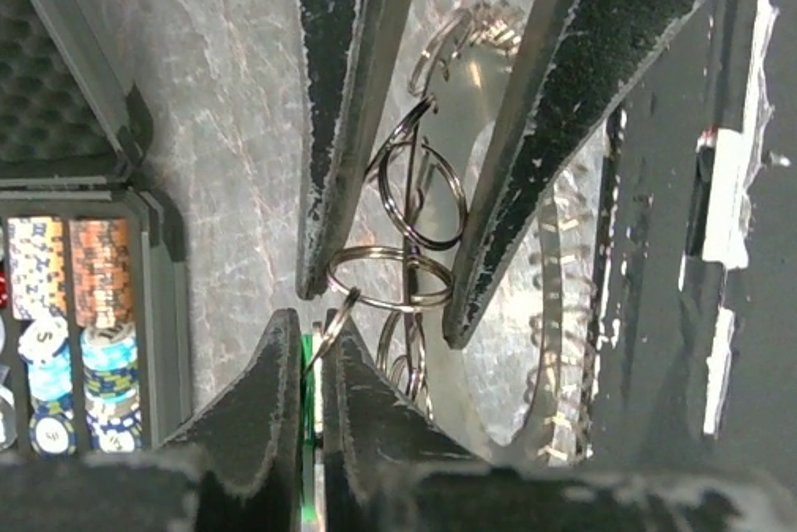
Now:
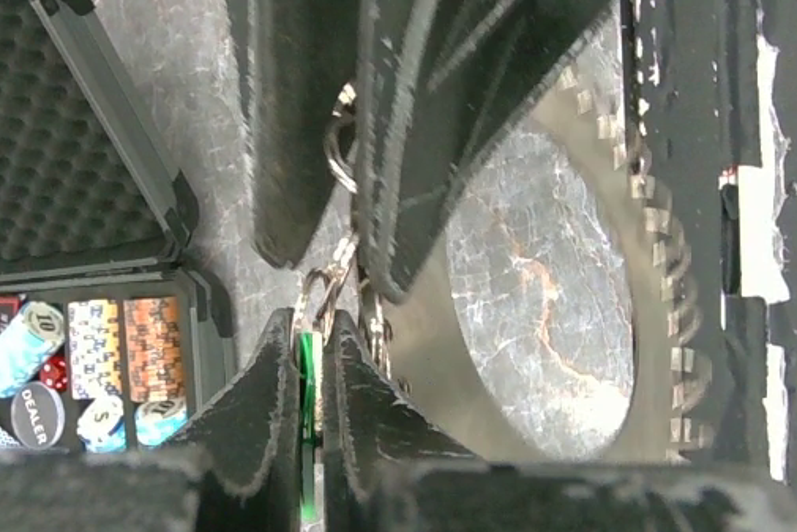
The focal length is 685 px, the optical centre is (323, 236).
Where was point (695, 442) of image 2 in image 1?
[638, 393]
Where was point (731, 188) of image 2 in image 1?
[708, 151]
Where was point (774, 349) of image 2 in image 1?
[725, 313]
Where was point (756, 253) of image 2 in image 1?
[723, 219]
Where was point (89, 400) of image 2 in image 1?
[31, 320]
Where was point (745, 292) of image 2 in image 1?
[706, 256]
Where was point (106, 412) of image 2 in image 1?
[49, 332]
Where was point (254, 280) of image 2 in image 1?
[210, 203]
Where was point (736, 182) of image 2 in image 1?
[713, 145]
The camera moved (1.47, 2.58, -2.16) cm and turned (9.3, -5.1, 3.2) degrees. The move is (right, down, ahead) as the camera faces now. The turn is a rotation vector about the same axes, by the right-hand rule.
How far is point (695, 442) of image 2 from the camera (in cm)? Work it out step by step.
Match in image 1: (638, 393)
Lens distortion: small
With the camera's turn undone = (638, 393) rotated by (-9.3, 5.1, -3.2) degrees = (747, 505)
Shift in y = 505 - 442 = 63 px
Pixels from centre = 505 - 236 = 269 px
Depth = (focal length * move down - pixels from centre * move ahead) / shift = (685 * 2.58 - 269 * (-2.16)) / 63 = (1767.3 - (-581.04)) / 63 = 2348.34 / 63 = 37.3 cm
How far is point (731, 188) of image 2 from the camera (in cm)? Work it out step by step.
Match in image 1: (708, 151)
Lens distortion: small
With the camera's turn undone = (708, 151) rotated by (-9.3, 5.1, -3.2) degrees = (786, 237)
Shift in x = 786 - 731 = 55 px
Pixels from centre = 786 - 323 = 463 px
Depth = (focal length * move right - pixels from centre * move ahead) / shift = (685 * 1.47 - 463 * (-2.16)) / 55 = (1006.95 - (-1000.08)) / 55 = 2007.03 / 55 = 36.5 cm
